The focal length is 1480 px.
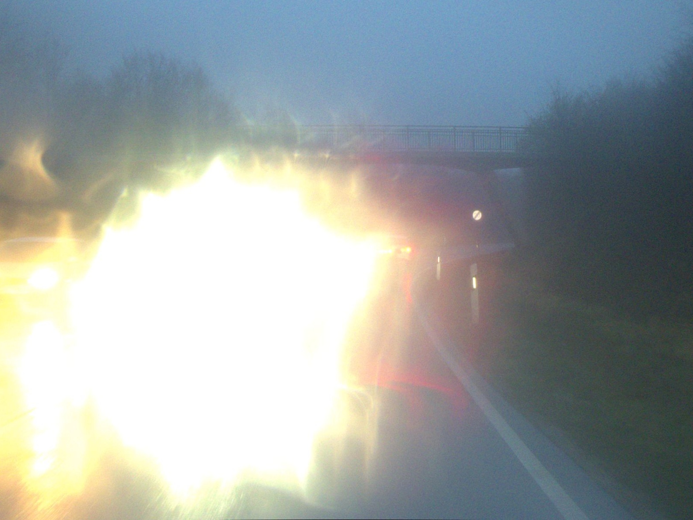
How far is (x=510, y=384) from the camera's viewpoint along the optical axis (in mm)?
16025

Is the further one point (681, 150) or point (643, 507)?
point (681, 150)

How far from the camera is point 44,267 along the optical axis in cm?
2735

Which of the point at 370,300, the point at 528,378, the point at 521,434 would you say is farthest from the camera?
the point at 370,300

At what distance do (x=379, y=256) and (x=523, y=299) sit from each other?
1174 centimetres

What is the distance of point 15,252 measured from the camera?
2739 cm

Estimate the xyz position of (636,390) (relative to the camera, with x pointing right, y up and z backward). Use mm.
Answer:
(2986, -1336, -15296)

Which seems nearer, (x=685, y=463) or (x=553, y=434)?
(x=685, y=463)

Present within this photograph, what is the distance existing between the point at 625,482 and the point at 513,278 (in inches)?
645

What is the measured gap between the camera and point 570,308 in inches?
1253

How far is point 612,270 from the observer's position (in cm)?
3944

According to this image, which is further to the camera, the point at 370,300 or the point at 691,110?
the point at 370,300

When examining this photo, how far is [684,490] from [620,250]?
30.7 meters

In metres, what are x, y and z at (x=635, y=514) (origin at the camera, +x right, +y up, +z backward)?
(1.67, -1.46, -8.60)

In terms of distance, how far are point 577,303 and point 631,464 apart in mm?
22008

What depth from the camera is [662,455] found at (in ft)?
34.9

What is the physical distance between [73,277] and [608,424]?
667 inches

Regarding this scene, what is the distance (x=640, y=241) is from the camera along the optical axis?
3884cm

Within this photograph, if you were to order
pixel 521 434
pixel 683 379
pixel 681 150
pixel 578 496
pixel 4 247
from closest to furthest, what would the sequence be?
pixel 578 496
pixel 521 434
pixel 683 379
pixel 4 247
pixel 681 150

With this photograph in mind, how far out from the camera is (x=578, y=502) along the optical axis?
8.63 metres

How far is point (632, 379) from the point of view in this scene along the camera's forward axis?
16.7 m

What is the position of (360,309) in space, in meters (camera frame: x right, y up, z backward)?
(0.35, -1.24, -37.62)

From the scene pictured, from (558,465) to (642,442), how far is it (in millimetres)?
2140
